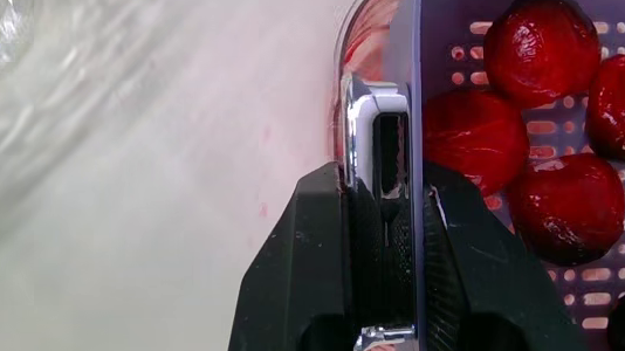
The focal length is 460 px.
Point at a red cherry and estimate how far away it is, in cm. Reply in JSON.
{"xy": [542, 49], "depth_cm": 13.0}
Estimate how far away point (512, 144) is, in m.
0.127
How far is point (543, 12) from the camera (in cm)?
13.0
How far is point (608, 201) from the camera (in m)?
0.131
